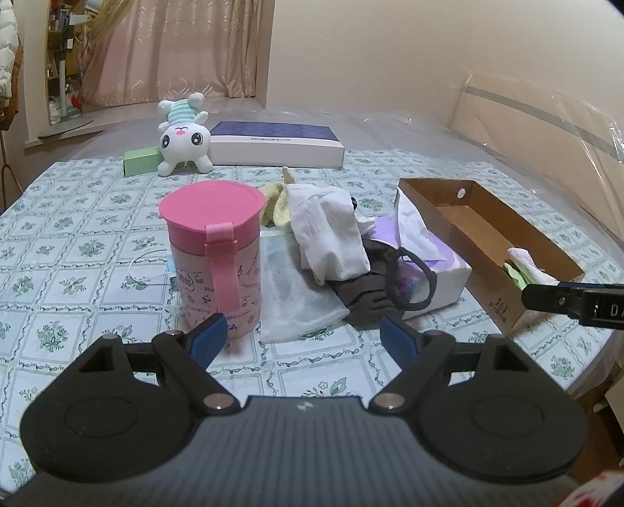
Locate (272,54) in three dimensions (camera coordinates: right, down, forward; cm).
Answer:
(-16.1, -95.6, 121.1)

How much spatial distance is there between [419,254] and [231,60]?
6.746 feet

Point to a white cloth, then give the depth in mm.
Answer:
[328, 230], 312 mm

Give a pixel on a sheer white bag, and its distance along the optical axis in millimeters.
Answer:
(296, 296), 309 millimeters

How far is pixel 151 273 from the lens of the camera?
337mm

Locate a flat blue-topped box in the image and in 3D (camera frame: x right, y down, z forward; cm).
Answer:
(277,142), at (-6.4, -24.6, 65.3)

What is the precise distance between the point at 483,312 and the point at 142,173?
0.73 m

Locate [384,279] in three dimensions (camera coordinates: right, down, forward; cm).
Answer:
(8.5, 3.4, 30.0)

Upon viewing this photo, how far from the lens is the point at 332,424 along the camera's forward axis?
0.05m

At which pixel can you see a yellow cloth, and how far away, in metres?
(275, 205), 0.422 metres

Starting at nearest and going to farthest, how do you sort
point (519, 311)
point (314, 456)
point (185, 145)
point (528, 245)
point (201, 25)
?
point (314, 456), point (519, 311), point (528, 245), point (185, 145), point (201, 25)

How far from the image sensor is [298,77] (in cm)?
130.9

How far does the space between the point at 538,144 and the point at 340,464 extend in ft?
5.39

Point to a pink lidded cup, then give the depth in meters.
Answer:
[215, 254], 0.211 meters

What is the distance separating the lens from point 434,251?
0.31 metres

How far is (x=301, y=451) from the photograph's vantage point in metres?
0.04

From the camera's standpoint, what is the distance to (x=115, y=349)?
74 millimetres

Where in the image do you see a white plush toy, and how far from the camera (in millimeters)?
(183, 140), 563 millimeters

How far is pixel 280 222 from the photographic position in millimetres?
404

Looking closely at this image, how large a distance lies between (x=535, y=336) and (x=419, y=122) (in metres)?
1.48

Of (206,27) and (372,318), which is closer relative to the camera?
(372,318)

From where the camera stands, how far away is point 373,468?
0.04 metres

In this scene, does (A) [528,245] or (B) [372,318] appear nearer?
(B) [372,318]
